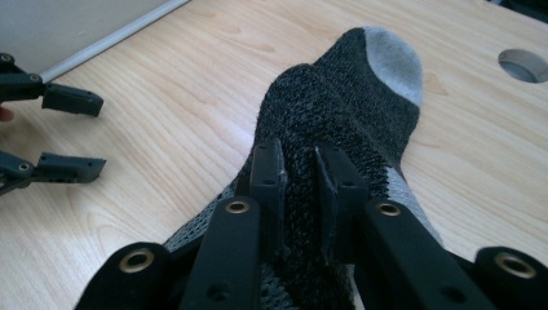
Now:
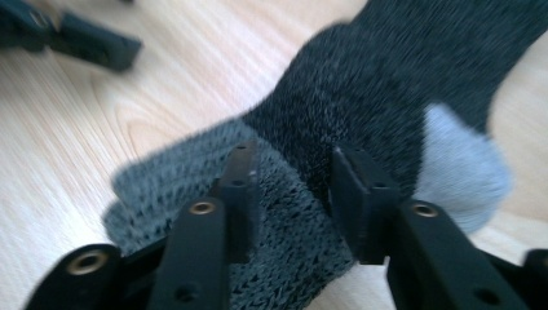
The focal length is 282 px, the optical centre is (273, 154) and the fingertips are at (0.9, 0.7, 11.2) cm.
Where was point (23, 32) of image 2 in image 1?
[15, 178]
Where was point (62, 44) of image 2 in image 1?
[43, 178]
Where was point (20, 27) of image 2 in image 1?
[12, 177]
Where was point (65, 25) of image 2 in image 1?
[42, 163]
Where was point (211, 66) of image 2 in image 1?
[162, 170]
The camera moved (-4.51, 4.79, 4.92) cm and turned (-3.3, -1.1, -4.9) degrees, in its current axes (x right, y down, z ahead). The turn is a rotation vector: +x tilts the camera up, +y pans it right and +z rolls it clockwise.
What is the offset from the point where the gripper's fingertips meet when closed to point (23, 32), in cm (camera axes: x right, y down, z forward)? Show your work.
Match in image 1: (15, 178)
Lens distortion: small
Without the rotation = (15, 178) rotated by (3.3, 1.1, 4.9) degrees = (25, 140)
Disparity in y = 140 - 32 = 108 px
Pixels from centre = 140 - 154 = -14 px
Depth = (focal length * move down - pixels from centre * move ahead) / disparity = (282 * 4.79 - (-14) * 4.92) / 108 = (1350.78 - (-68.88)) / 108 = 1419.66 / 108 = 13.1 cm
Right of the camera = (x - centre x) * depth / focal length = (23 - 273) * 13.1 / 282 = -11.6 cm
Down from the camera = (y - centre y) * depth / focal length = (32 - 154) * 13.1 / 282 = -5.7 cm
From the fingertips = (right, down, depth) - fingertips = (-11.6, -5.7, 13.1) - (0.9, 0.7, 11.2) = (-12.5, -6.4, 1.9) cm
Would closing now pinch that exact spot? no
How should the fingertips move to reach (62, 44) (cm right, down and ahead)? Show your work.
Match in image 1: (43, 178)
Lens distortion: small
Without the rotation = (43, 178) rotated by (3.3, 1.1, 4.9) degrees = (52, 142)
Disparity in y = 142 - 44 = 98 px
Pixels from centre = 142 - 154 = -12 px
Depth = (focal length * move down - pixels from centre * move ahead) / disparity = (282 * 4.79 - (-12) * 4.92) / 98 = (1350.78 - (-59.04)) / 98 = 1409.82 / 98 = 14.4 cm
Right of the camera ~ -10.9 cm
Down from the camera ~ -5.7 cm
From the fingertips = (right, down, depth) - fingertips = (-10.9, -5.7, 14.4) - (0.9, 0.7, 11.2) = (-11.8, -6.4, 3.2) cm
Would closing now pinch that exact spot? no
